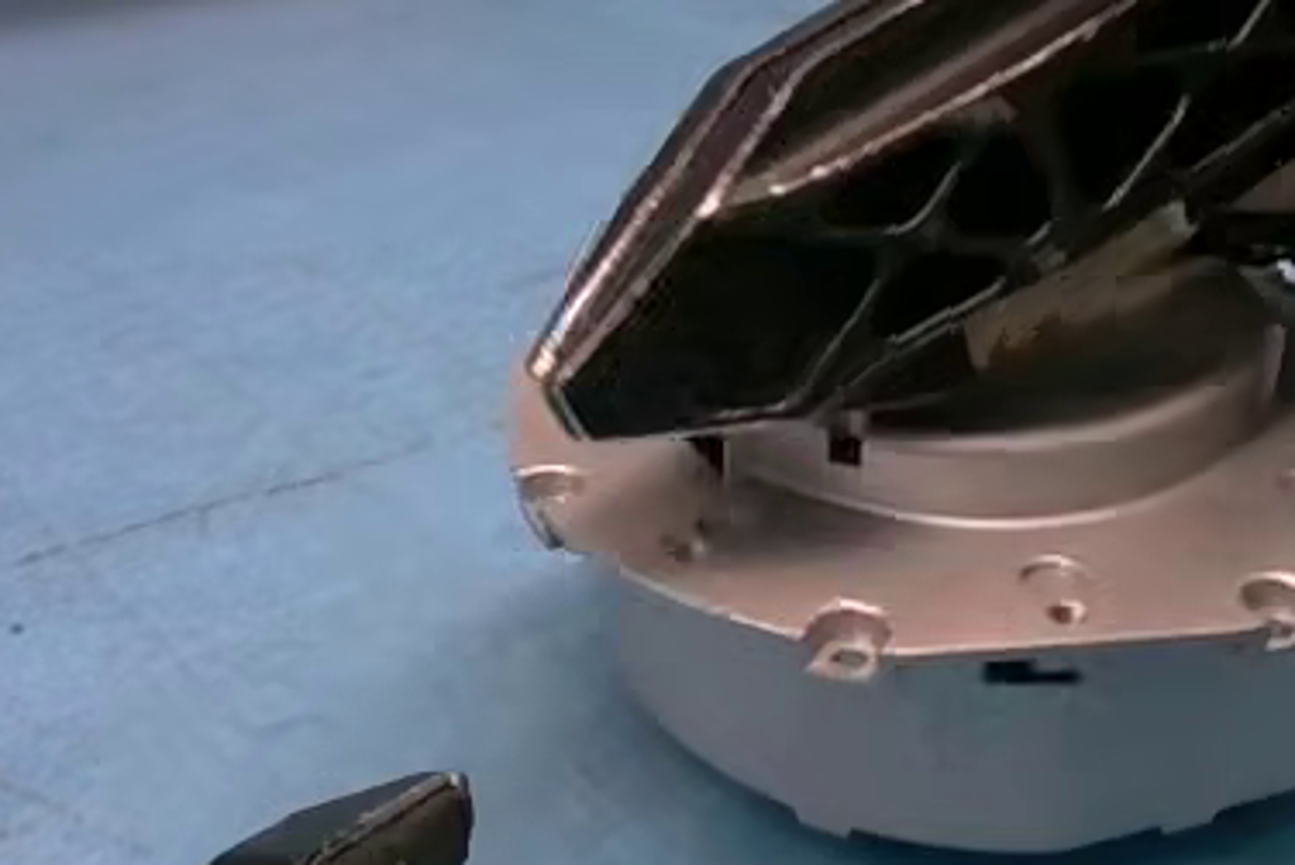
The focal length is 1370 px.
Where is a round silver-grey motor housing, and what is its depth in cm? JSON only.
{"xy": [1079, 604], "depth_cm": 11.7}
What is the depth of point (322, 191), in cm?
29.3
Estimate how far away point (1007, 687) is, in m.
0.12
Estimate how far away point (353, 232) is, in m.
0.27
